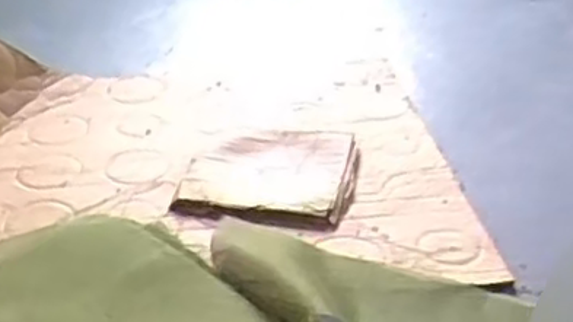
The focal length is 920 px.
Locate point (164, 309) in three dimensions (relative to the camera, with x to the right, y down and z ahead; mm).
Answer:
(-170, 207, 1255)

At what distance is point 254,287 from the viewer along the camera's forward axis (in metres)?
1.33

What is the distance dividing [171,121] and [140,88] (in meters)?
0.14

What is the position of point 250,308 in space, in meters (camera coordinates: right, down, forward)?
(-0.050, 0.201, 1.248)

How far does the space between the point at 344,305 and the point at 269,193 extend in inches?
12.24

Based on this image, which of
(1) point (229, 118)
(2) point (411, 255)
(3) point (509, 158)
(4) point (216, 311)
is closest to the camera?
(4) point (216, 311)

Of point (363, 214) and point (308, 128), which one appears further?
point (308, 128)

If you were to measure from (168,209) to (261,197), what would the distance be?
160mm

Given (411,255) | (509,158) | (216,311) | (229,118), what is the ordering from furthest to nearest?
(229,118) → (509,158) → (411,255) → (216,311)

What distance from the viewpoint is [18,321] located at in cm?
123.9

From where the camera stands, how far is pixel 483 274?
1.36 metres

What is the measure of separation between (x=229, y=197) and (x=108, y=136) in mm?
350

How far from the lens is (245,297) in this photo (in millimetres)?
1298

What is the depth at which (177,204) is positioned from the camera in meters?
1.51

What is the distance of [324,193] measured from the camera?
1542mm

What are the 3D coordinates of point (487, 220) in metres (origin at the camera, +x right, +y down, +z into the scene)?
(0.308, 0.094, 1.466)

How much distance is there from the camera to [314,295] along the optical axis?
4.095 feet

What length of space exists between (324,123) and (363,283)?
0.49 meters

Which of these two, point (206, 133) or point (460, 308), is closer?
point (460, 308)

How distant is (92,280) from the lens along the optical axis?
1308mm

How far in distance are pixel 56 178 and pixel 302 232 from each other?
18.73 inches

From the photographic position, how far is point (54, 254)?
4.388 feet

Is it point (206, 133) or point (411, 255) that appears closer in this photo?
point (411, 255)
